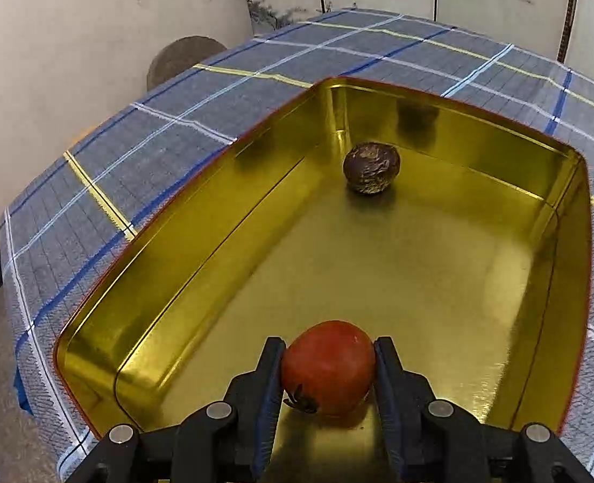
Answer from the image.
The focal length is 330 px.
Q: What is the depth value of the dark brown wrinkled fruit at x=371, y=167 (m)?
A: 0.184 m
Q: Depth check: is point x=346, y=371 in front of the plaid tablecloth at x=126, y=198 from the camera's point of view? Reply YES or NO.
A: YES
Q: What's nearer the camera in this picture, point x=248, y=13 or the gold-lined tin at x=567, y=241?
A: the gold-lined tin at x=567, y=241
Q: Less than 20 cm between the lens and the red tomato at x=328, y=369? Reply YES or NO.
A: YES
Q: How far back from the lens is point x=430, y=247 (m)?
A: 0.171 m
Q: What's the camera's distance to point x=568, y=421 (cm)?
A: 9.6 cm
